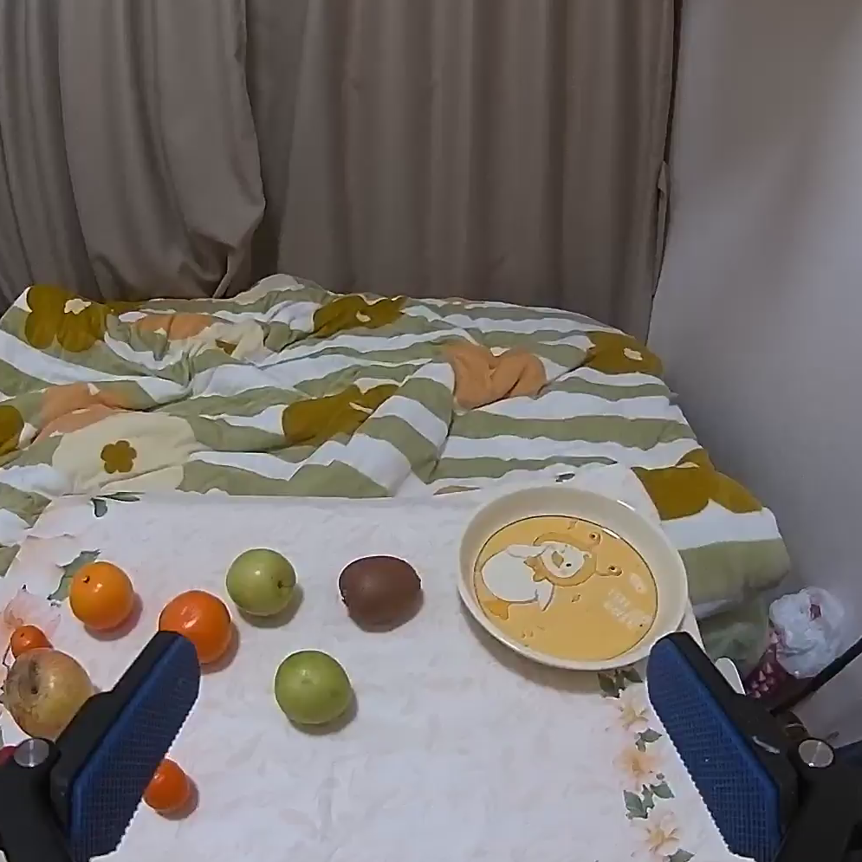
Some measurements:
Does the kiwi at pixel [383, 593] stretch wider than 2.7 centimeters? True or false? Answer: True
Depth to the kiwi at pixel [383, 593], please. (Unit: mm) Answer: The kiwi at pixel [383, 593] sits about 397 millimeters away.
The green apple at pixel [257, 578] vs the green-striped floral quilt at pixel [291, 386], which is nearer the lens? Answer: The green apple is the nearer one.
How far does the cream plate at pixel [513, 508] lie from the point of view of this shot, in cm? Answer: Approximately 48.8 centimeters.
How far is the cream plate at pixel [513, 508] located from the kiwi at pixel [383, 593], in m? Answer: Roughly 0.158 meters in a straight line.
